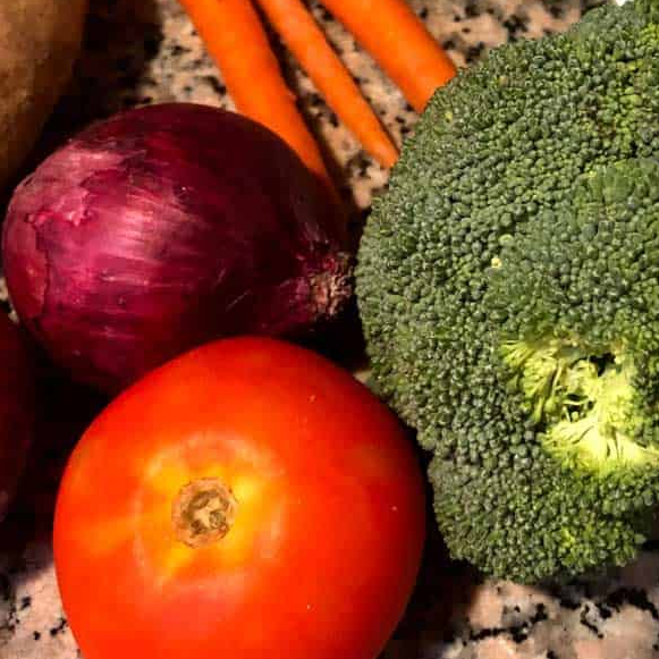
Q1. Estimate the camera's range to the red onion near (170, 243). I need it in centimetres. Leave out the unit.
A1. 32.3

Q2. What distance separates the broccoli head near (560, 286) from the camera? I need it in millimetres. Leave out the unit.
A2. 285

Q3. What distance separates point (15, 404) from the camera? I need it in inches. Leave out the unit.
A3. 12.5

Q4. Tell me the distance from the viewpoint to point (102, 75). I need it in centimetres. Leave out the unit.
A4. 42.6

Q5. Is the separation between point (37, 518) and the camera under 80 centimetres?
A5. Yes.

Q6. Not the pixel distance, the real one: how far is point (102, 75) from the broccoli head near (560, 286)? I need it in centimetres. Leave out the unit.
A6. 19.6

